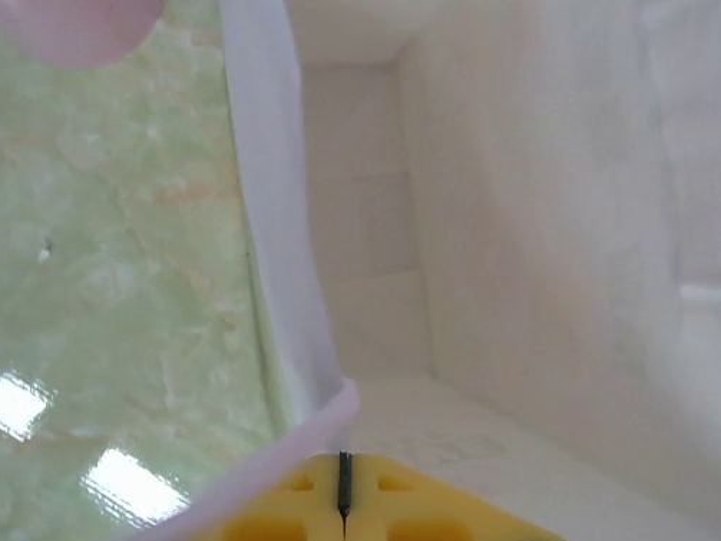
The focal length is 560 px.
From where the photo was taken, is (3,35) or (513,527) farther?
(3,35)

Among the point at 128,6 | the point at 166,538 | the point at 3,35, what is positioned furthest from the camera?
the point at 3,35

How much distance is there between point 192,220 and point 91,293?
7.5cm

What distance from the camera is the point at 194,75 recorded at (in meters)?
0.337

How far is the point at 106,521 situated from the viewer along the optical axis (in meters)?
0.340

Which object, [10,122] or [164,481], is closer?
[10,122]

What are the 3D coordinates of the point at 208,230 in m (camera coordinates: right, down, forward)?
(-0.094, -0.025, 0.343)

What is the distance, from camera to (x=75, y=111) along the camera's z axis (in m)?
0.325

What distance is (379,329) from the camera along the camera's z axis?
1.191ft

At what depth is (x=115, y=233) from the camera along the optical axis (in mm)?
333

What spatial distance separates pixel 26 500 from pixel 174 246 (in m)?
0.178

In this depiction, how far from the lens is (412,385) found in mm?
352

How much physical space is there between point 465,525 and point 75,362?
1.055ft

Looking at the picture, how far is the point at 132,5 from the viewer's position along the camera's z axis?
0.290m

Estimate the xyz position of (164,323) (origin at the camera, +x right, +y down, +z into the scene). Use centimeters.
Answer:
(-12.1, 3.3, 34.1)

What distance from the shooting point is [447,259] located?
13.28 inches

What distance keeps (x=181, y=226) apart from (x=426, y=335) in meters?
0.169
